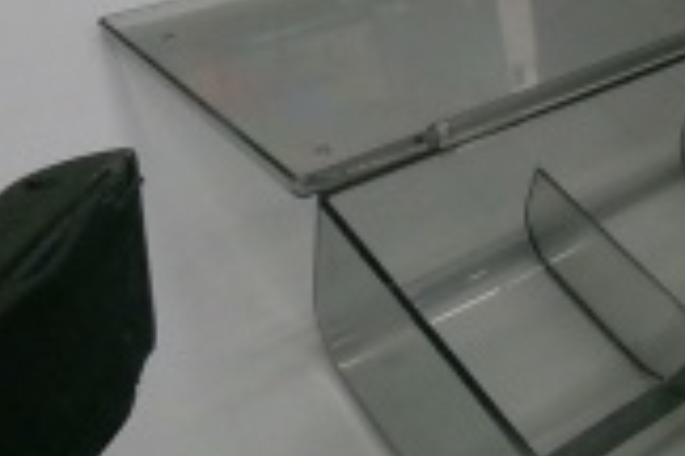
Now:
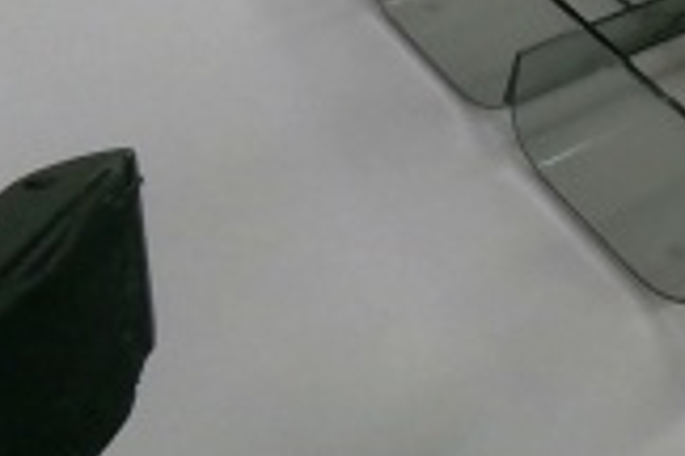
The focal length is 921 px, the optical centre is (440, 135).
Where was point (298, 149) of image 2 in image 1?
out of view
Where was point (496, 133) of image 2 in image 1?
out of view
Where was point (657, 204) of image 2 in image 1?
out of view
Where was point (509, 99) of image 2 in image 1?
out of view
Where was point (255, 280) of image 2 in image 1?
out of view
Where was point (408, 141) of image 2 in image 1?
out of view
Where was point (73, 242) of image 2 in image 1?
on the gripper
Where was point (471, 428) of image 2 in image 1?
out of view
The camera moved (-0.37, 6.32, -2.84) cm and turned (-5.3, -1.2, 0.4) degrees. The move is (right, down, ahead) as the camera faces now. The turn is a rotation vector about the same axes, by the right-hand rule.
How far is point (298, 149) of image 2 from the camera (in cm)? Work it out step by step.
Same point in image 1: out of view, so can't triangulate
Estimated depth ≈ 20.0 cm
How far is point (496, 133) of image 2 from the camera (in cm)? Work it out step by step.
Same point in image 1: out of view, so can't triangulate
Estimated depth ≈ 21.1 cm
